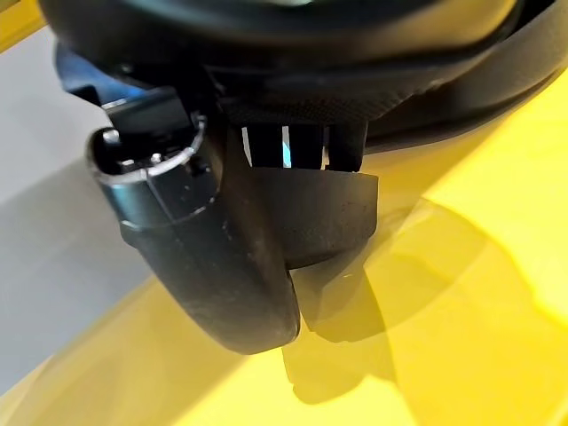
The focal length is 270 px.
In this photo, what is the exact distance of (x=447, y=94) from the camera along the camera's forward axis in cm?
14.7

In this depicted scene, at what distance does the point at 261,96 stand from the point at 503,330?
0.306ft

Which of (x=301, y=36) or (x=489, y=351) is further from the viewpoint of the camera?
(x=489, y=351)

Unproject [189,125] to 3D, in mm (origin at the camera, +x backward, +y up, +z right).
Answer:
(-56, 20, -20)

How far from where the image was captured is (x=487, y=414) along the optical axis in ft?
0.224

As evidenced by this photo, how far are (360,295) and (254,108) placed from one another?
7.3 cm

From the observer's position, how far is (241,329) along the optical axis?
7.6 centimetres

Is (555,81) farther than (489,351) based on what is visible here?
Yes

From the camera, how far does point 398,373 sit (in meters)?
0.083

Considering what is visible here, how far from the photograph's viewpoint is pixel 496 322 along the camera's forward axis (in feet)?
0.262

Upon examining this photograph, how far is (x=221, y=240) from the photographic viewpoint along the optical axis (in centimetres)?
6.0

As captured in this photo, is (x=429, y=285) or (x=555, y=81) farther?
(x=555, y=81)

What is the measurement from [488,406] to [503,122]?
132mm

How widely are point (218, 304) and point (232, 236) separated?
0.021 metres

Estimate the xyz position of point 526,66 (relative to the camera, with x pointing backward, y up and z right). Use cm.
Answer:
(-13.2, 7.8, 12.2)

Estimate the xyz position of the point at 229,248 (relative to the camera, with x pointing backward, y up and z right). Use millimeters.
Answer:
(-61, -6, -13)

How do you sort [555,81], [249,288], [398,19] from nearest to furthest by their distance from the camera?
1. [398,19]
2. [249,288]
3. [555,81]

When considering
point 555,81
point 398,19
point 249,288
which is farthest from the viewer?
point 555,81

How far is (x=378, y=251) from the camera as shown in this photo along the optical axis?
0.351 feet

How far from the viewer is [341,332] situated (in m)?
0.092

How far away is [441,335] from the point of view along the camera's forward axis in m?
0.084

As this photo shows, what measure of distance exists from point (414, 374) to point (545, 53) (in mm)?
167

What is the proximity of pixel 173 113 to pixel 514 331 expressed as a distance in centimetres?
10.6
